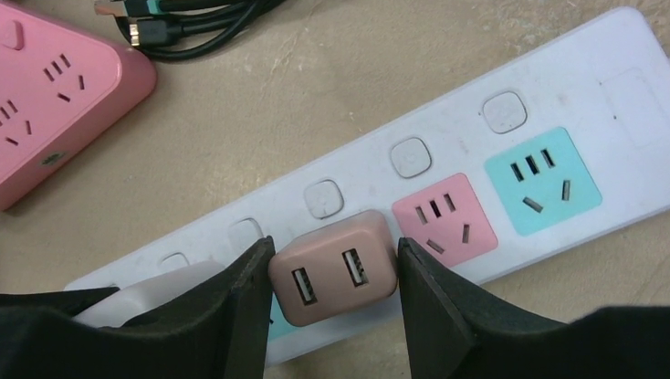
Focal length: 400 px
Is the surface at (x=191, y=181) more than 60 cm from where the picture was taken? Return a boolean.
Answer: false
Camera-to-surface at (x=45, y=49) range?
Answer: 21.0 cm
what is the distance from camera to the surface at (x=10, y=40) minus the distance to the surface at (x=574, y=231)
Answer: 5.8 cm
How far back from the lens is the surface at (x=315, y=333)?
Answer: 17.6 cm
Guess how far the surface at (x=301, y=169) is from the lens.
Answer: 18.2 cm
